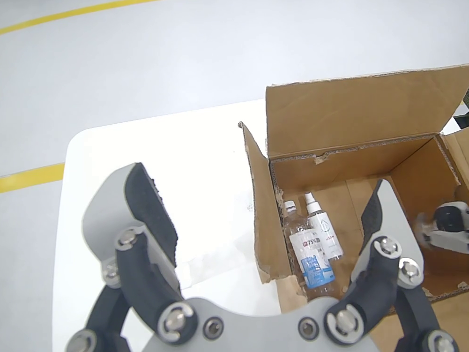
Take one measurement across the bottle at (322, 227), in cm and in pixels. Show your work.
Physical size ≈ 13.8 cm
Edge pixels: (306, 192), (337, 259)
Size in pixels = √((337 − 306)² + (259 − 192)²) = 74 px
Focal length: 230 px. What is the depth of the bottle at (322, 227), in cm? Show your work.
Distance from the camera = focal length × physical size ÷ size in pixels = 230 × 13.8 ÷ 74 = 42.9 cm
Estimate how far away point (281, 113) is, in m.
0.287
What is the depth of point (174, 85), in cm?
139.6
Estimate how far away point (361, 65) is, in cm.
153.7
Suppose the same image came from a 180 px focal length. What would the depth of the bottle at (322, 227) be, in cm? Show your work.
Distance from the camera = focal length × physical size ÷ size in pixels = 180 × 13.8 ÷ 74 = 33.6 cm
